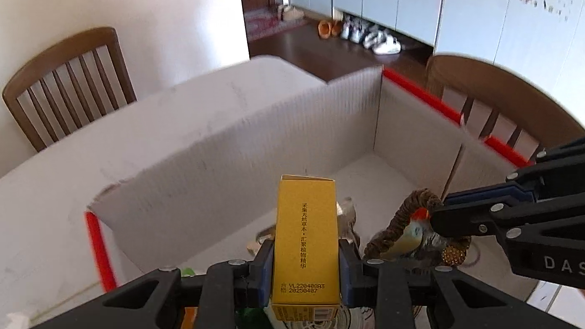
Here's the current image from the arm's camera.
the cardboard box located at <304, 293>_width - 2.8 cm.
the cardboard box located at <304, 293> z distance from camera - 12.4 cm.
